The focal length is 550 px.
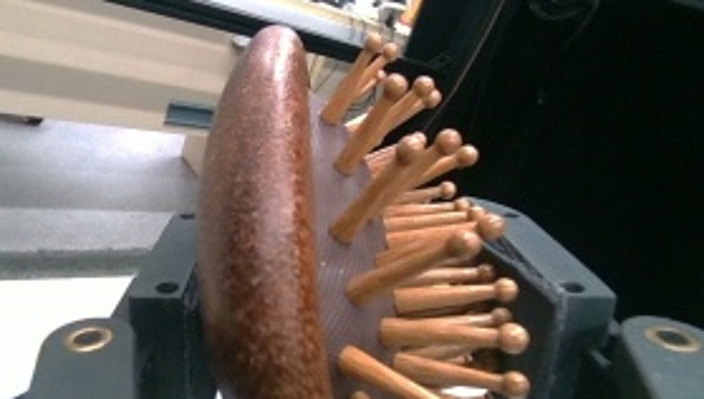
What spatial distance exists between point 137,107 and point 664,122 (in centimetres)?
118.4

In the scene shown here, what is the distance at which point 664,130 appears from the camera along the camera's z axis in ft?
3.999

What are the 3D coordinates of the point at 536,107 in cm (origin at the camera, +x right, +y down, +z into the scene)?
(45.6, -23.1, 144.8)

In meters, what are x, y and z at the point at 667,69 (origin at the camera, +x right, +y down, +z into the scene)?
(0.640, -0.266, 1.210)

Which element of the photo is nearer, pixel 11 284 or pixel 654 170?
pixel 11 284

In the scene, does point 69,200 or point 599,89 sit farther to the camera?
point 69,200

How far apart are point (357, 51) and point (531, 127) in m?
0.538

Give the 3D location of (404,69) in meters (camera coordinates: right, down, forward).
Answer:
(0.118, -0.302, 1.305)

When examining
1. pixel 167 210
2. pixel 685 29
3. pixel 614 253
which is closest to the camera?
pixel 685 29

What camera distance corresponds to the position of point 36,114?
118.6 centimetres

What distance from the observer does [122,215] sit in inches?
60.31

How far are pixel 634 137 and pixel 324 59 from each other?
2.529 feet

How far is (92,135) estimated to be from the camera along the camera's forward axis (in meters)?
1.889

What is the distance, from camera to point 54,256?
126.4 centimetres

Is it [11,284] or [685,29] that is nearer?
[11,284]

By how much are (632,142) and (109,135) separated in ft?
5.412

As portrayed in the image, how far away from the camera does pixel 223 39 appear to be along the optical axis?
1330 mm

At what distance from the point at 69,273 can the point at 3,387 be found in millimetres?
1117

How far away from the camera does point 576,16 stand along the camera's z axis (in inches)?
53.02

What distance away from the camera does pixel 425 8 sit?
1.293m

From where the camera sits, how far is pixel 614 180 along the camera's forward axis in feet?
4.260

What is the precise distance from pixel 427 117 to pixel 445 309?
52.04 inches

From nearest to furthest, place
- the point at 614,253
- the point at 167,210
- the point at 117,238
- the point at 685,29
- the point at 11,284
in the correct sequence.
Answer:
the point at 11,284 → the point at 685,29 → the point at 614,253 → the point at 117,238 → the point at 167,210
